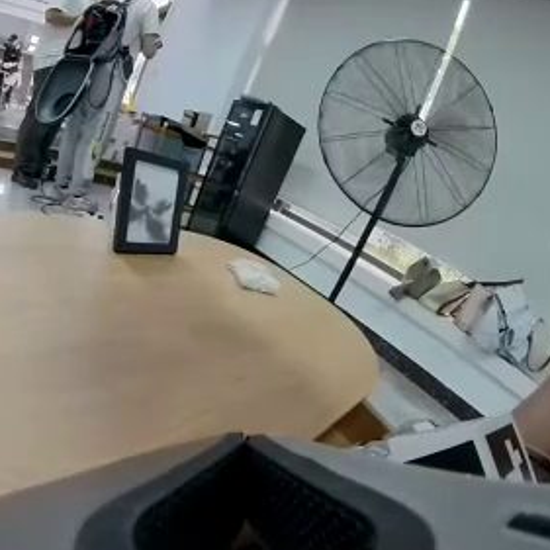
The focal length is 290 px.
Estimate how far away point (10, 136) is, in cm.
238.7
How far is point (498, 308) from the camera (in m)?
1.123
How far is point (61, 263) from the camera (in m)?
0.333
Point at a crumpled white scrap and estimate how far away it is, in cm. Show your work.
Position in the image: (253, 276)
Edges: (230, 269), (278, 285)
Span in pixels = √((278 - 230)² + (285 - 269)²) = 51 px
Actual span ≈ 8.7 cm
Depth = focal length × actual span / span in pixels = 290 × 8.7 / 51 = 49.5 cm
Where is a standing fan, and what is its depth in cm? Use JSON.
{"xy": [408, 134], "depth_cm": 104.0}
